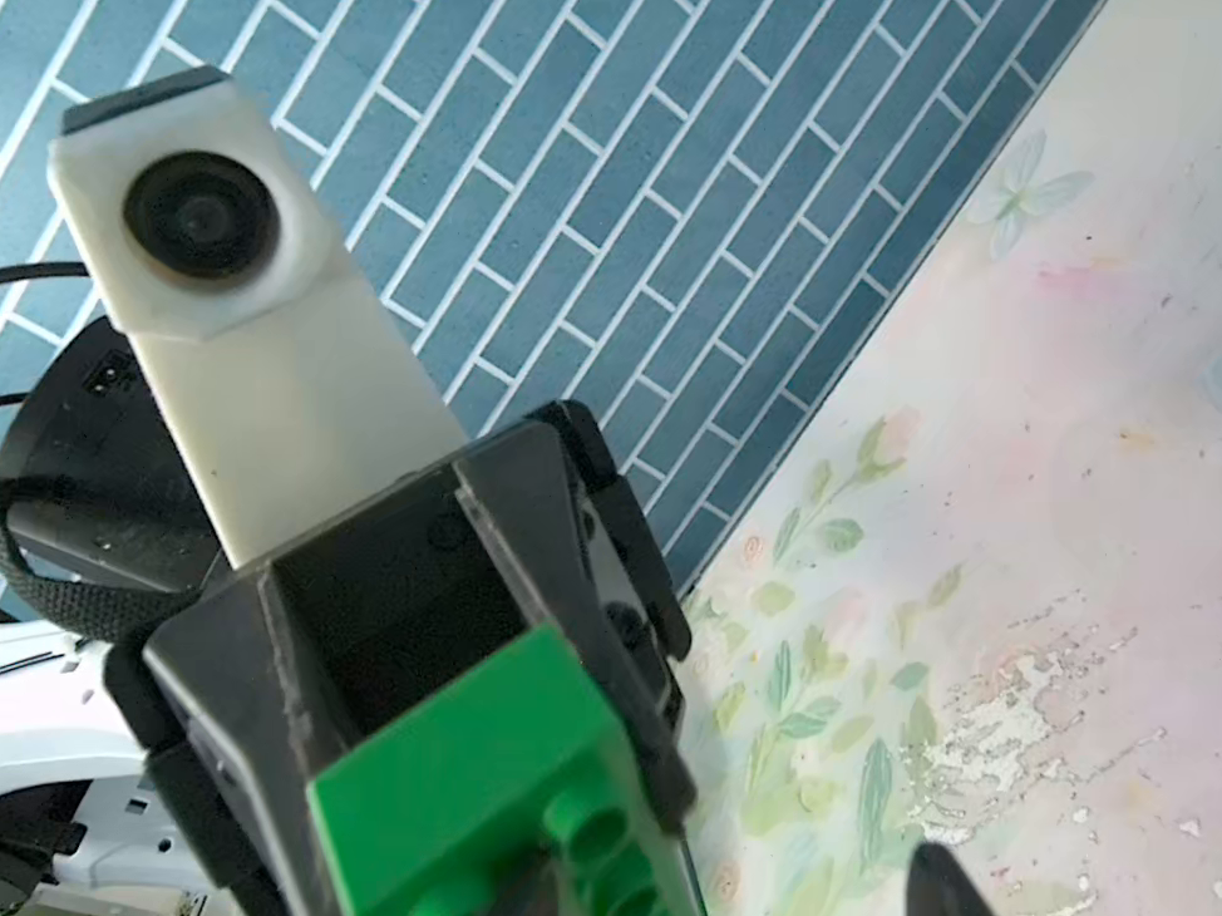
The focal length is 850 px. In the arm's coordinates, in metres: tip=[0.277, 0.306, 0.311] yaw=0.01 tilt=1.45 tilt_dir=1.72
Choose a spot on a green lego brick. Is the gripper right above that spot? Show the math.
Green lego brick: pixel (501, 773)
Going straight down, the gripper lands at: (715, 879)
Gap right in the image ≈ -0.001 m
Gap up in the image ≈ 0.001 m
Image right, in the arm's axes = (cos(yaw), sin(yaw)) = (cos(0.01), sin(0.01)) = (1.000, 0.010)
Image up, in the arm's axes = (-sin(yaw), cos(yaw)) = (-0.010, 1.000)
Move = gap right * image right + gap up * image up = -0.001 * (1.000, 0.010) + 0.001 * (-0.010, 1.000) = (-0.001, 0.001) m
Goal = tip + move = (0.277, 0.306) + (-0.001, 0.001) = (0.276, 0.307) m
Length of the move = sqrt((-0.001)^2 + 0.001^2) = 0.001 m
Lined up (within 0.02 m)? 0.001 < 0.02, so yes
